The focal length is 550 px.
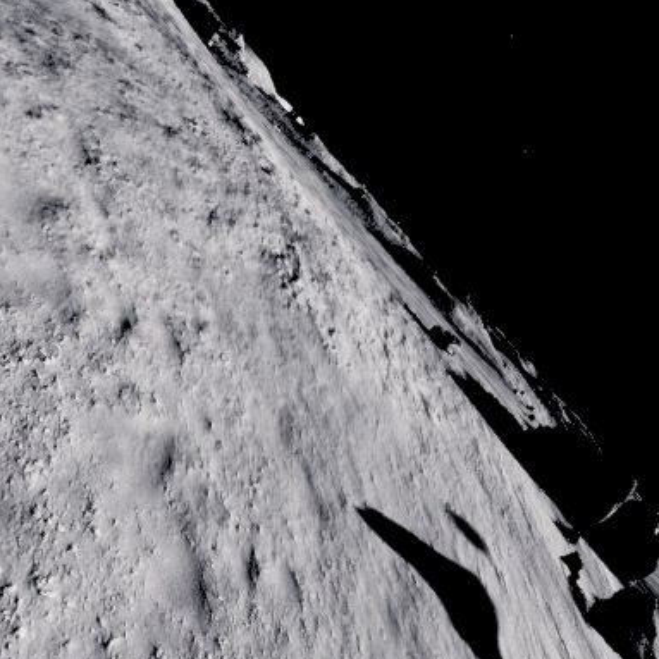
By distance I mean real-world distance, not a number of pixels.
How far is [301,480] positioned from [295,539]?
152cm

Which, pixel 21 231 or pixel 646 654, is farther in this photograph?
pixel 646 654

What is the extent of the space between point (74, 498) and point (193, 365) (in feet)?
12.3

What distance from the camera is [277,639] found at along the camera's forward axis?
25.1ft

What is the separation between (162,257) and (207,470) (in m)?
4.62

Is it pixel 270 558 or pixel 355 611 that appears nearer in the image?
pixel 270 558

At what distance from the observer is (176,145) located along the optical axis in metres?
15.1

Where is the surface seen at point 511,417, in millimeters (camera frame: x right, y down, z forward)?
(18641, 8791, 54553)

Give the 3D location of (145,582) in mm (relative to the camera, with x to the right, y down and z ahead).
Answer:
(-1925, 2690, 6401)

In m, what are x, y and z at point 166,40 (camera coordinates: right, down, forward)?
(-6.67, -12.07, 23.18)

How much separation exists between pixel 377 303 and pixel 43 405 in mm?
22384

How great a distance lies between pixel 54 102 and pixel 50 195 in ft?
9.45

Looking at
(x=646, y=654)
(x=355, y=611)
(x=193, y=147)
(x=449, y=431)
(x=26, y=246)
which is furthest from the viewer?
(x=449, y=431)

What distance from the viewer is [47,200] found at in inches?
349

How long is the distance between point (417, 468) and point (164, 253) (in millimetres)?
10629

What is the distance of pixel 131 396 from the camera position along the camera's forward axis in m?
7.94

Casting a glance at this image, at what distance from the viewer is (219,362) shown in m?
10.7

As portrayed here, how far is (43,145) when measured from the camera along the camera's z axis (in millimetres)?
9627

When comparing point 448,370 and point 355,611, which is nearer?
point 355,611

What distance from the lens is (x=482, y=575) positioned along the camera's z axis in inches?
670

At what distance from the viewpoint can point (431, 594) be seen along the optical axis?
42.0 feet

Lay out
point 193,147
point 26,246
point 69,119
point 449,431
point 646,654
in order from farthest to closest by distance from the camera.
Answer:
1. point 449,431
2. point 646,654
3. point 193,147
4. point 69,119
5. point 26,246

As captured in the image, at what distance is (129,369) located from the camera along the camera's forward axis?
8.26 metres
